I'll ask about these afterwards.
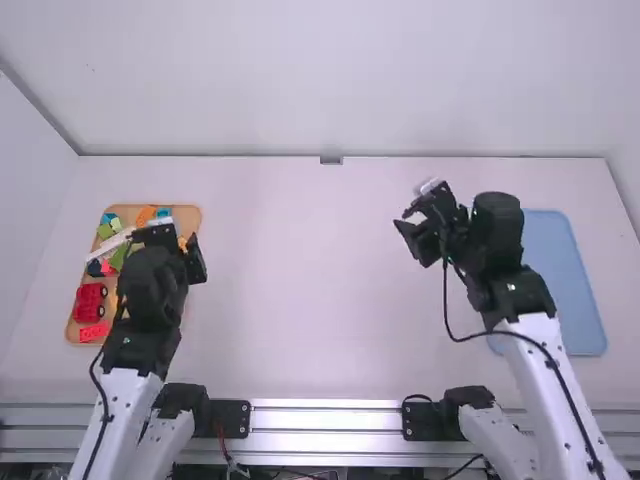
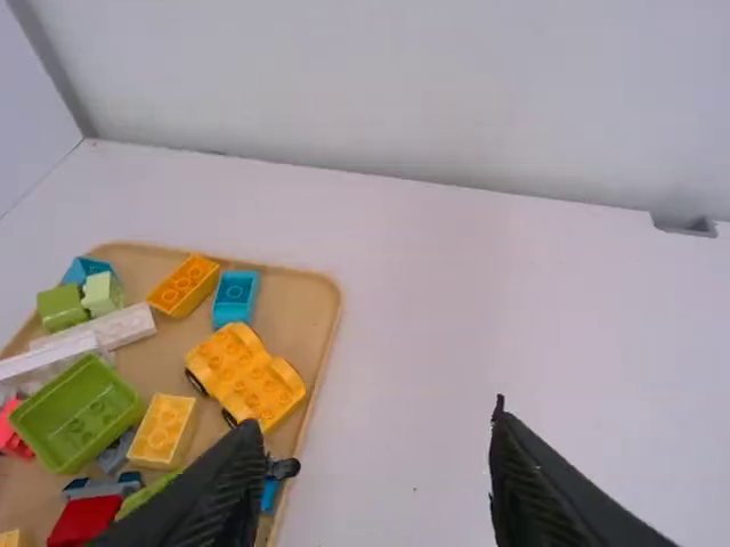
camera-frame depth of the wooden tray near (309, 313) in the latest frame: 16.2 inches
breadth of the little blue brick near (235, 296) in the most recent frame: 1.5 inches
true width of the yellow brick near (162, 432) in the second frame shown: 1.5 inches
